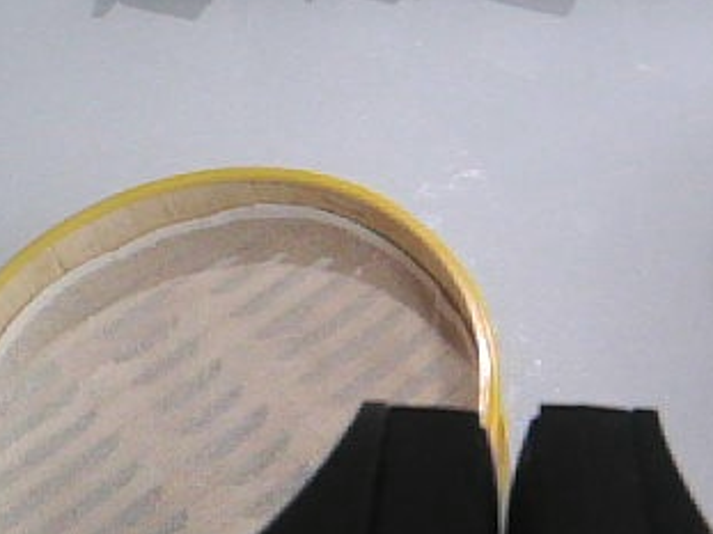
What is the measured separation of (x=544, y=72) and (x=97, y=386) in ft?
0.920

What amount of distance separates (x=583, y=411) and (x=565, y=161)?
0.460 meters

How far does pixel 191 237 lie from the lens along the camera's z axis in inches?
20.51

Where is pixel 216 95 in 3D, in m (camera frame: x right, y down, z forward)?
(-0.075, -0.093, 0.622)

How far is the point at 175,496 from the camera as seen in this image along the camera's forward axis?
457mm

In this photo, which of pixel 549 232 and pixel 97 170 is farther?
pixel 97 170

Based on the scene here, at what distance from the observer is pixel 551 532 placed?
9.4 centimetres

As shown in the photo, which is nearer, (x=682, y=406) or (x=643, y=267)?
(x=682, y=406)

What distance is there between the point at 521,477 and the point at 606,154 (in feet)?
1.558

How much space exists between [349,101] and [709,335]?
9.13 inches

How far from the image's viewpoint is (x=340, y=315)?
492mm

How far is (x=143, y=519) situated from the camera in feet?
1.487

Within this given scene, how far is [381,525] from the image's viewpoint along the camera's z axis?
9.5cm

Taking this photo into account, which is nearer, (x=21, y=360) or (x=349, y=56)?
(x=21, y=360)

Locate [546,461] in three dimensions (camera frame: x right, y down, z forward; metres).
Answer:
(0.018, 0.018, 0.105)

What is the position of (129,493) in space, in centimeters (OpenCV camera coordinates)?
(-8.7, 8.9, 46.1)

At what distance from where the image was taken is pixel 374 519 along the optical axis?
0.095 metres

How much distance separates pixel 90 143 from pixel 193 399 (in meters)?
0.191

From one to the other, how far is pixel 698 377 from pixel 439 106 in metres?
0.206

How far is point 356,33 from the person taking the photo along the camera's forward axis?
0.635m

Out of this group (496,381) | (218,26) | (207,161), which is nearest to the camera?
(496,381)

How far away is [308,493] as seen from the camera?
0.321ft

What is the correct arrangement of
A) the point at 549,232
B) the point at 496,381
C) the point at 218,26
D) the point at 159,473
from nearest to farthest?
1. the point at 496,381
2. the point at 159,473
3. the point at 549,232
4. the point at 218,26
